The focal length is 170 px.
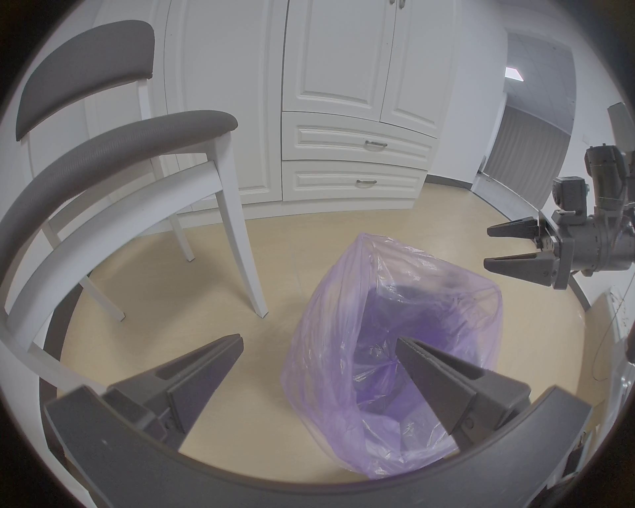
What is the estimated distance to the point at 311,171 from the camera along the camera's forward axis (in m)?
0.672

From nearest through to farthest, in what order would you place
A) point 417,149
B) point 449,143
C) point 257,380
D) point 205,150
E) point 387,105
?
1. point 205,150
2. point 257,380
3. point 387,105
4. point 417,149
5. point 449,143

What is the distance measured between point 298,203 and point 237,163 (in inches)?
12.45

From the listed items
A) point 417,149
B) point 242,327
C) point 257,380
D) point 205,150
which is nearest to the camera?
point 205,150

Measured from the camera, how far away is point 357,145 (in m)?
0.628

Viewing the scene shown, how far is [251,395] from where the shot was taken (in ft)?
0.947

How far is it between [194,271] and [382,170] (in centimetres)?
90.1

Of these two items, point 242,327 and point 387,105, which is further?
point 387,105

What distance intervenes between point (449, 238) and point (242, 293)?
1023 mm

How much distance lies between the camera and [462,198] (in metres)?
1.375

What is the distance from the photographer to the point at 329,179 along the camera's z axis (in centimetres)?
71.9

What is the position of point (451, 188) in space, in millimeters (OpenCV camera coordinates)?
(1558, -773, 1589)

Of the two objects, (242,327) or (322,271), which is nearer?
(242,327)

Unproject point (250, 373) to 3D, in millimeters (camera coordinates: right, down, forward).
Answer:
(-150, 269, 324)

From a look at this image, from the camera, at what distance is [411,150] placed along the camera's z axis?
2.260 feet

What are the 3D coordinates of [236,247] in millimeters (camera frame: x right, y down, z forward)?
(-131, -11, 264)

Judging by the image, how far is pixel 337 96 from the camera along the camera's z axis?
48.1 cm

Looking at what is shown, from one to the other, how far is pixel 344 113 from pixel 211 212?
26.80 inches

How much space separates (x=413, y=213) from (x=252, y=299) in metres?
1.001

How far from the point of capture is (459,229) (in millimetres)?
892

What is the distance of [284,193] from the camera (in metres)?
0.716

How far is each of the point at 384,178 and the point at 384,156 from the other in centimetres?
11.5

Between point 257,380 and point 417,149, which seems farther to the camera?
point 417,149
